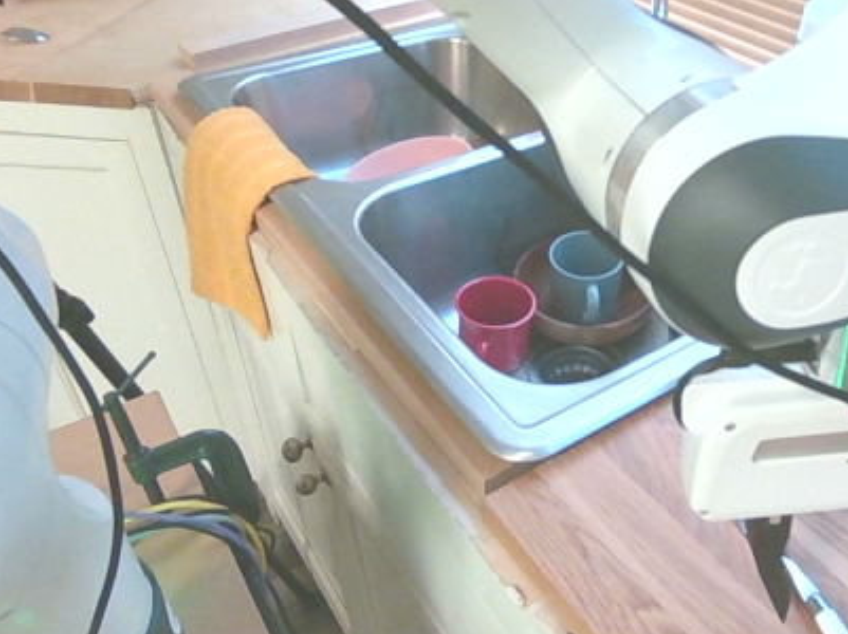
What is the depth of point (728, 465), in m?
0.398
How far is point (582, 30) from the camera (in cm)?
35.8
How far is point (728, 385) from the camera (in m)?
0.392
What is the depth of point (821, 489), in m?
0.408
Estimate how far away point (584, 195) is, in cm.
37.0
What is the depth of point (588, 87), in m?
0.369
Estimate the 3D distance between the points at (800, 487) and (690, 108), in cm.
20.6
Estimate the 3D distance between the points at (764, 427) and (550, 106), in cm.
17.8
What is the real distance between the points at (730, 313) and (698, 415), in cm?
12.2
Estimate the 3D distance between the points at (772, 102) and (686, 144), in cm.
3.3
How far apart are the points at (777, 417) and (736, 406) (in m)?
0.020
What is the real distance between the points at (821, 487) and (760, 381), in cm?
6.6
